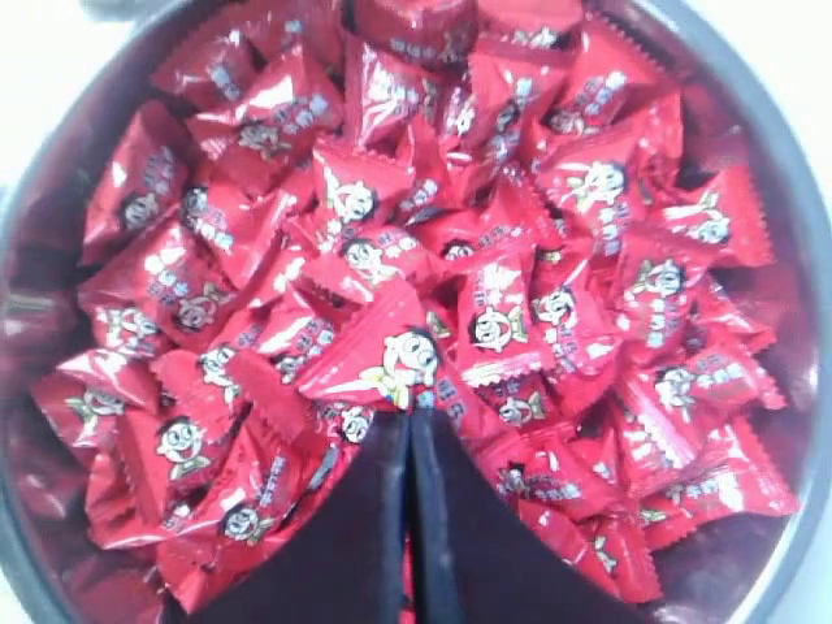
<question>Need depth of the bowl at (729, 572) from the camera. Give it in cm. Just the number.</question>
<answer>18.3</answer>
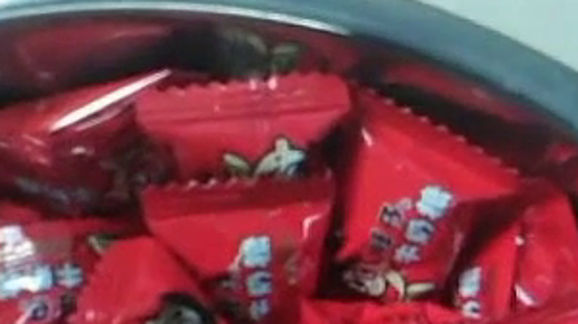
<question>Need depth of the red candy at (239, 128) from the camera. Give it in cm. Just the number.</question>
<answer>13.6</answer>
